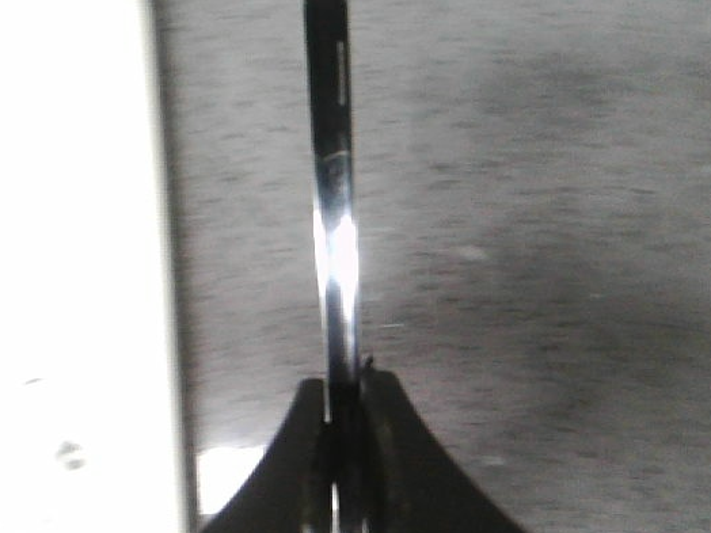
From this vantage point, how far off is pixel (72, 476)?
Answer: 23.2 cm
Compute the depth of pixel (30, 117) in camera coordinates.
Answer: 24.2 cm
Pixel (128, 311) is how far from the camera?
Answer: 23.5 cm
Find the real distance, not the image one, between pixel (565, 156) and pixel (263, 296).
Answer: 11.5 cm
